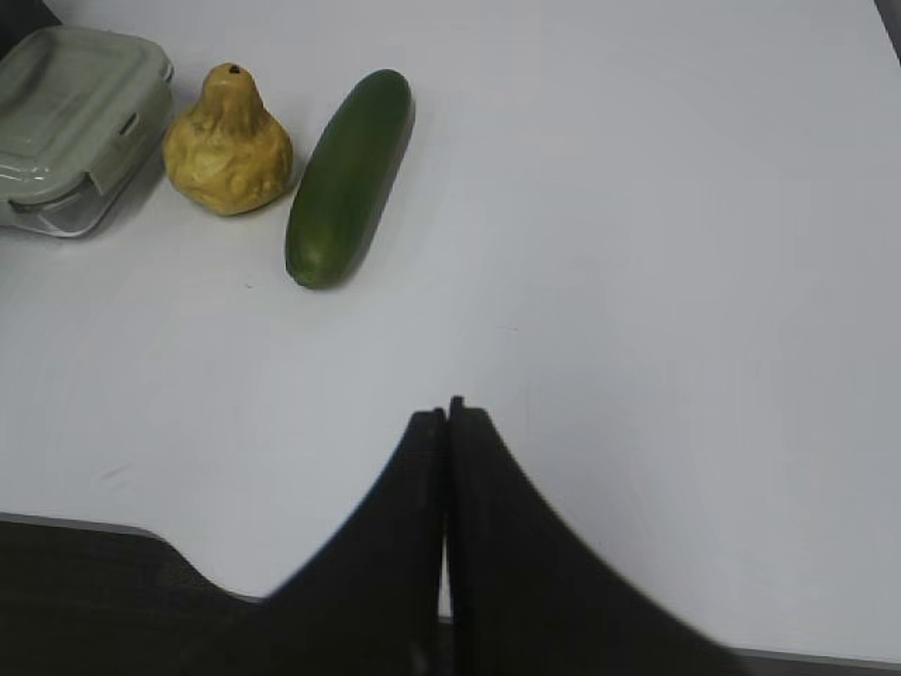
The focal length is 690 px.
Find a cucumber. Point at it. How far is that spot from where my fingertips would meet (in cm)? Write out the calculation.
Where the fingertips would meet: at (446, 457), depth ≈ 12.1 cm
Cucumber: at (351, 175), depth ≈ 41.1 cm
Ahead = object depth − fingertip depth = 41.1 − 12.1 = 29.0 cm
Right of the fingertips ≈ -6.0 cm
Down from the fingertips ≈ -10.7 cm
Distance = √(ahead² + right² + down²) = √(29.0² + (-6.0)² + (-10.7)²) = 31.5 cm
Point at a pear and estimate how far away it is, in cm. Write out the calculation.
Position in the image: (228, 141)
Opposite edges: (170, 181), (272, 116)
Apparent span = √((272 − 170)² + (181 − 116)²) = 121 px
Actual span ≈ 7.1 cm
Distance from the camera = focal length × actual span / apparent span = 690 × 7.1 / 121 = 40.5 cm
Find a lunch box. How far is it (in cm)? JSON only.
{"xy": [73, 119], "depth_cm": 40.2}
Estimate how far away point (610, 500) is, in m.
0.34
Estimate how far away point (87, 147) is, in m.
0.39
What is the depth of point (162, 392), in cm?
37.4
